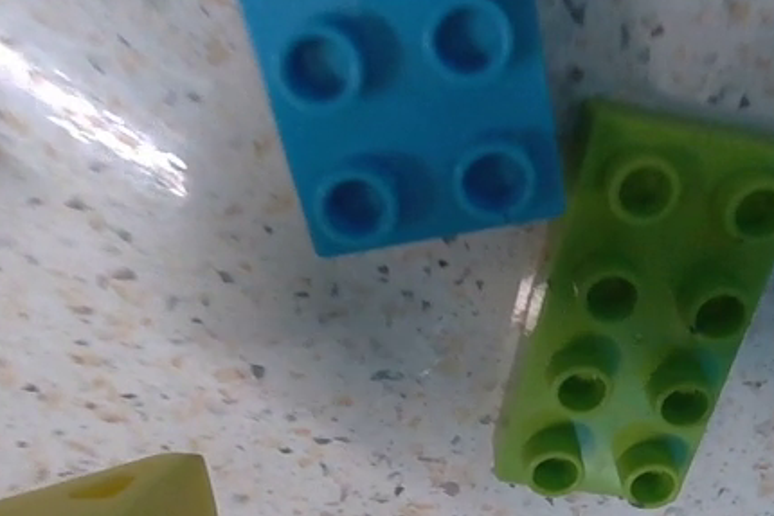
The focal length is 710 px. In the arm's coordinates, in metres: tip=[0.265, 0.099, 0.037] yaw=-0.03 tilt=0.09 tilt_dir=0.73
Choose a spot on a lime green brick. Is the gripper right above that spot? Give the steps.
Lime green brick: at (656, 299)
Where the gripper would land: (485, 368)
Error right in the image ≈ 0.023 m
Error up in the image ≈ 0.019 m
Image right, in the arm's axes = (cos(yaw), sin(yaw)) = (cos(-0.03), sin(-0.03)) = (1.000, -0.030)
Image up, in the arm's axes = (-sin(yaw), cos(yaw)) = (0.030, 1.000)
Move = error right * image right + error up * image up = 0.023 * (1.000, -0.030) + 0.019 * (0.030, 1.000) = (0.024, 0.018) m
Target = tip + move = (0.265, 0.099) + (0.024, 0.018) = (0.289, 0.117) m
Length of the move = sqrt(0.024^2 + 0.018^2) = 0.030 m
Lined up (within 0.02 m)? 0.030 >= 0.02, so no
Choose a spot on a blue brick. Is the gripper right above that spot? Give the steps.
Blue brick: at (387, 20)
Where the gripper would land: (485, 368)
Error right in the image ≈ -0.011 m
Error up in the image ≈ 0.059 m
Image right, in the arm's axes = (cos(yaw), sin(yaw)) = (cos(-0.03), sin(-0.03)) = (1.000, -0.030)
Image up, in the arm's axes = (-sin(yaw), cos(yaw)) = (0.030, 1.000)
Move = error right * image right + error up * image up = -0.011 * (1.000, -0.030) + 0.059 * (0.030, 1.000) = (-0.009, 0.059) m
Target = tip + move = (0.265, 0.099) + (-0.009, 0.059) = (0.256, 0.158) m
Length of the move = sqrt((-0.009)^2 + 0.059^2) = 0.060 m
Lined up (within 0.02 m)? 0.060 >= 0.02, so no
